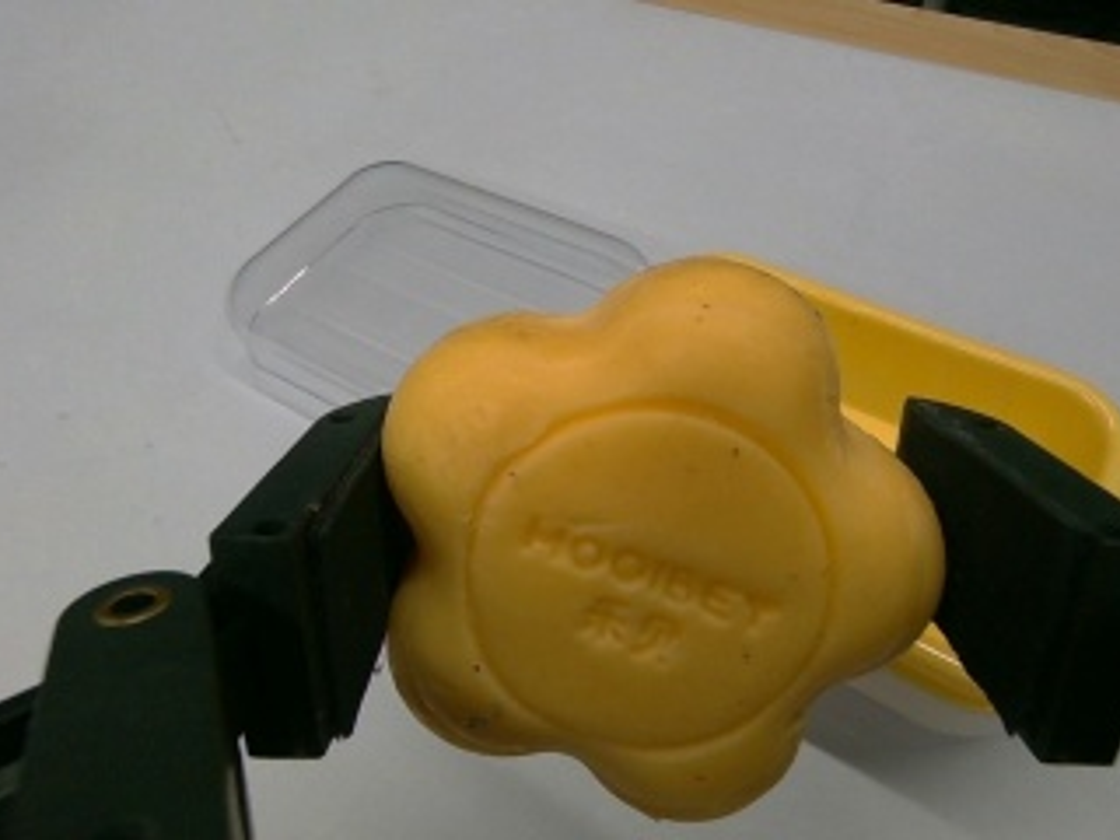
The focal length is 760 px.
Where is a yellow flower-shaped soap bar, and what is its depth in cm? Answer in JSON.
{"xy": [677, 565], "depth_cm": 7.2}
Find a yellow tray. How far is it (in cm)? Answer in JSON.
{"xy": [904, 358], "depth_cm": 20.8}
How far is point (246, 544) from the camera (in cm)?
6.6
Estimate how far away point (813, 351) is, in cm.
7.1
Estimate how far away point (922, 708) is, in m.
0.165
